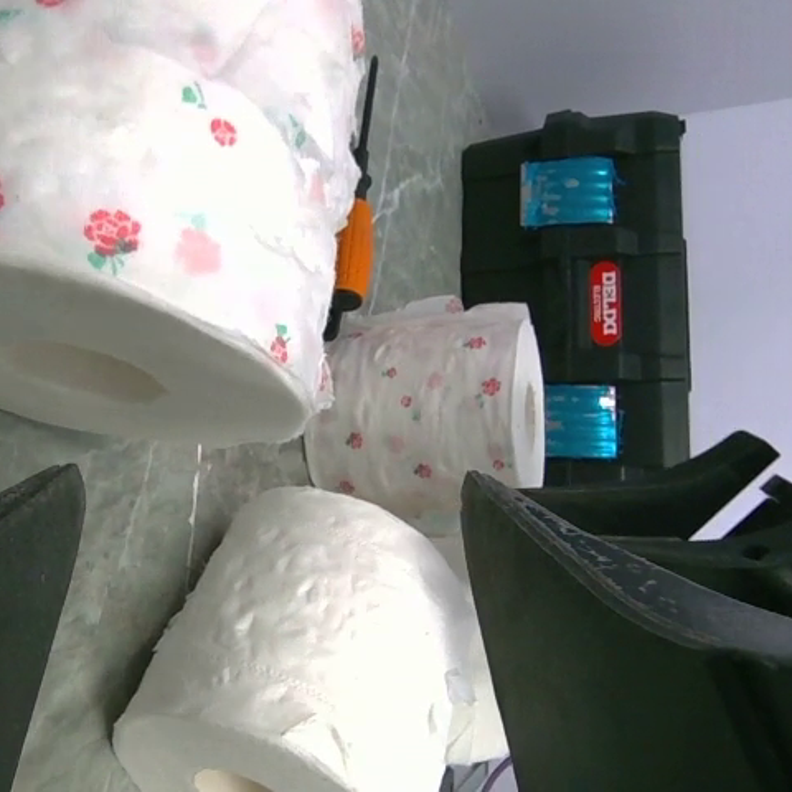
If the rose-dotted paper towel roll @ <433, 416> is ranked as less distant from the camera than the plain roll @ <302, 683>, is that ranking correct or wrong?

Wrong

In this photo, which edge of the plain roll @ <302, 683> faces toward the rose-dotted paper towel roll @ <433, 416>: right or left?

Right

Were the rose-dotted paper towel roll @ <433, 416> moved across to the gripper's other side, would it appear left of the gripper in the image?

Yes

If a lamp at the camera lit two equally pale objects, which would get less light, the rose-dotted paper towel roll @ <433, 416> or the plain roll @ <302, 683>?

The rose-dotted paper towel roll

